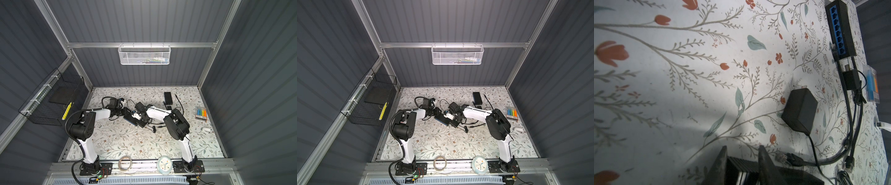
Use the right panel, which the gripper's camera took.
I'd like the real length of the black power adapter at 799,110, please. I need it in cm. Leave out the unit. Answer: 6.0
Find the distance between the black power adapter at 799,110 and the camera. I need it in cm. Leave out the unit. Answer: 13.3
